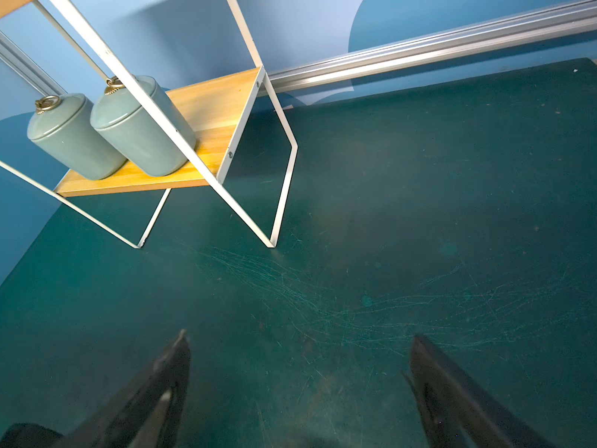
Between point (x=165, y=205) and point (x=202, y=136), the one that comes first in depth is point (x=202, y=136).
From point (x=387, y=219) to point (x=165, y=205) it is 44.9 cm.
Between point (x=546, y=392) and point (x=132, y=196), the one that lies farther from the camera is point (x=132, y=196).
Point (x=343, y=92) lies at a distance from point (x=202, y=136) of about 32.6 cm.
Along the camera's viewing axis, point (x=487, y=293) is 28.4 cm out.
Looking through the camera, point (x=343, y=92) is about 51.5 cm away.
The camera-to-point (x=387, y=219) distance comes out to 36.2 cm.
